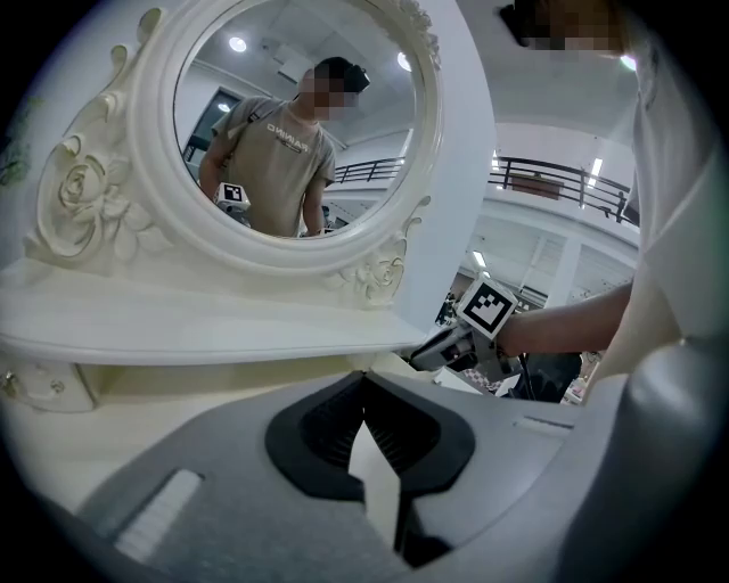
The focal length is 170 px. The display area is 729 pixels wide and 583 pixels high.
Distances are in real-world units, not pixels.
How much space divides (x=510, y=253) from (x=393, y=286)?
4570 mm

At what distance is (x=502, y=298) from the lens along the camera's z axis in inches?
7.75

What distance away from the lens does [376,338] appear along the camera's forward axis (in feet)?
0.935

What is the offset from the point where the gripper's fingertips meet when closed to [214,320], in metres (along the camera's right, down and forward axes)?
(-0.172, -0.018, 0.042)

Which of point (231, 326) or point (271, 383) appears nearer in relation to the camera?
point (231, 326)

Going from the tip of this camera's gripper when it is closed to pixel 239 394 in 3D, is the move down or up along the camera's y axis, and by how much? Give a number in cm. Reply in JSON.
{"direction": "down", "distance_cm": 8.3}

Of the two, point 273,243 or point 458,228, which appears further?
point 458,228

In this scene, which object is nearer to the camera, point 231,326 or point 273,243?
point 231,326

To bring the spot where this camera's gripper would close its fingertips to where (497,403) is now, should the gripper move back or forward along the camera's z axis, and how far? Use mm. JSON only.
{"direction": "back", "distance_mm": 59}

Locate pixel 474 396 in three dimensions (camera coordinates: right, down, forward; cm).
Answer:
(4.8, 4.8, 6.1)

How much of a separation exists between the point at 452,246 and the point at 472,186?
30.0 centimetres

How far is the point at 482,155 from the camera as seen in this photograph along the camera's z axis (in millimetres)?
617

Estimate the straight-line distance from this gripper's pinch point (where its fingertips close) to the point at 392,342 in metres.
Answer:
0.197

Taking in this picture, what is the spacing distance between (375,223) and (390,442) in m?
0.327

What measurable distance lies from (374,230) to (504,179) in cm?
365.5

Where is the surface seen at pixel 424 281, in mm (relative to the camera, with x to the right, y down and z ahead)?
(220, -23, 613)

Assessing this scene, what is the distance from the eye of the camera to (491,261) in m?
4.057

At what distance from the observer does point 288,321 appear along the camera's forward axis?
0.225 m

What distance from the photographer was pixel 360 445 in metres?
0.172

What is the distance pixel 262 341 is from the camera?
163 millimetres

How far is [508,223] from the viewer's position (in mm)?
2238

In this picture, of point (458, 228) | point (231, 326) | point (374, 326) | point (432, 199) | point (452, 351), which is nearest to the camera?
point (231, 326)

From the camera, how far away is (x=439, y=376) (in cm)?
42.0

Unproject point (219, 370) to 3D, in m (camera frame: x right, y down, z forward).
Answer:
(-0.201, 0.115, 0.182)

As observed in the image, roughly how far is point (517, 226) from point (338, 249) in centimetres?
324.4

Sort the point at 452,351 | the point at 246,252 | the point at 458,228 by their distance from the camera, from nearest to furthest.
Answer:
the point at 246,252
the point at 452,351
the point at 458,228

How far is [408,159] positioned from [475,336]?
413 mm
